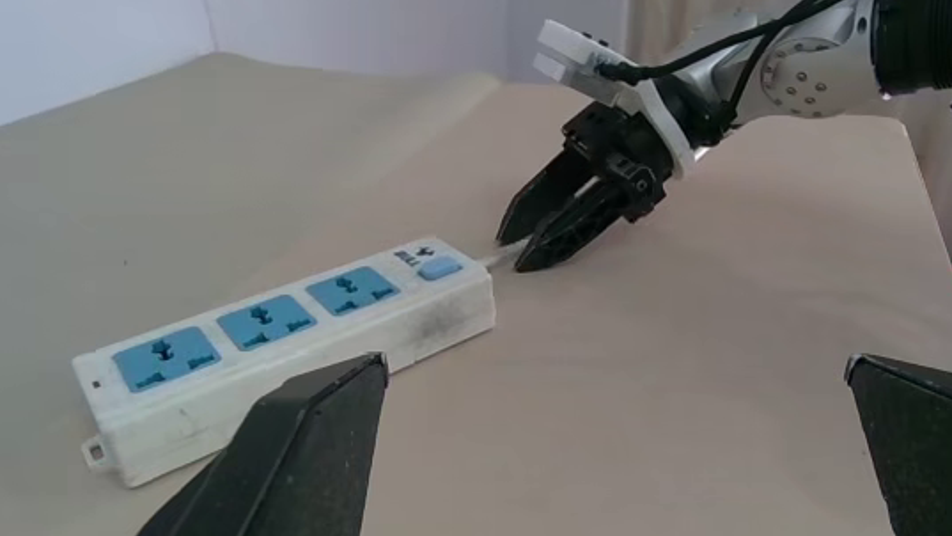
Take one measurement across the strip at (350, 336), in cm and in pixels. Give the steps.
True size ≈ 17.3 cm
Edges: (96, 425), (491, 288)
Apparent size = sqrt((491 - 96)^2 + (425 - 288)^2) = 418 px
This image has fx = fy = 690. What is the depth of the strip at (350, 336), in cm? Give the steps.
Distance = focal length * true size / apparent size = 690 * 17.3 / 418 = 28.6 cm
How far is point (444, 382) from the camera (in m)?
0.322
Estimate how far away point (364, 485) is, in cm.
9.3
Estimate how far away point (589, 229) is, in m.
0.395
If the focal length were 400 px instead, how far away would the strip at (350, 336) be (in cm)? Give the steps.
Distance = focal length * true size / apparent size = 400 * 17.3 / 418 = 16.6 cm
